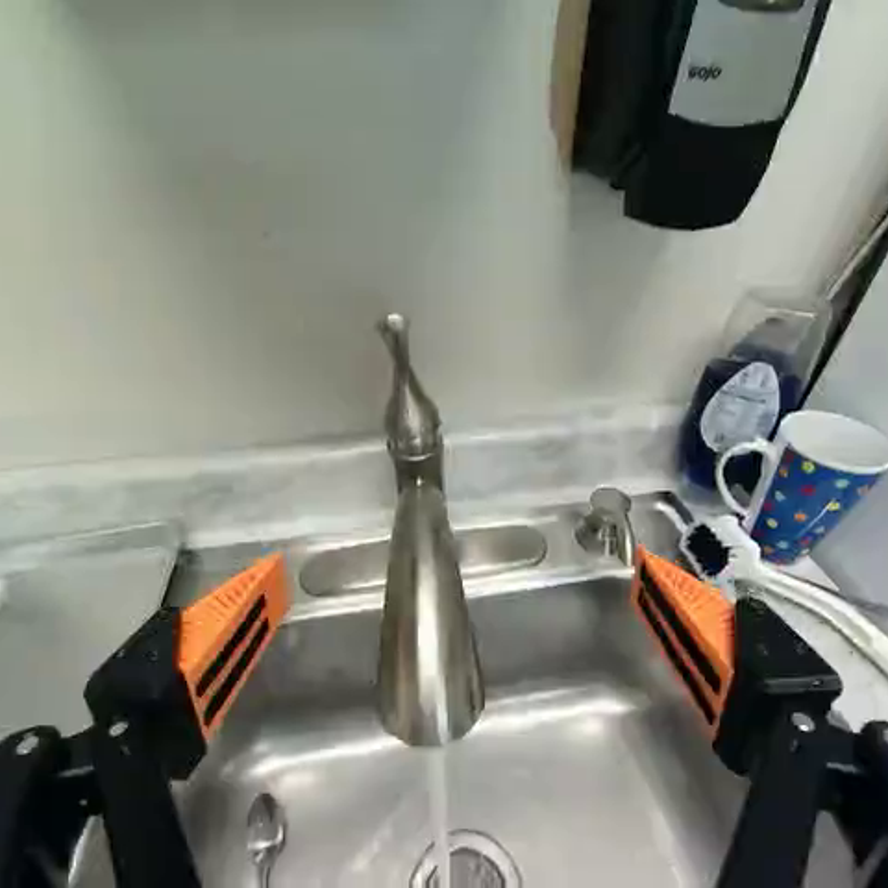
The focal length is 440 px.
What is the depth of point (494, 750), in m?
0.510
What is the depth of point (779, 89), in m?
0.256
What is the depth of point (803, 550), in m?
0.440
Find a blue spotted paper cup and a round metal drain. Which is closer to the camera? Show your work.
Blue spotted paper cup: pixel (827, 461), depth ~ 37.1 cm
Round metal drain: pixel (481, 864), depth ~ 44.5 cm
Depths: 37.1 < 44.5
Closer: blue spotted paper cup
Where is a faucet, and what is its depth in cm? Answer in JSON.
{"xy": [428, 665], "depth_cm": 20.0}
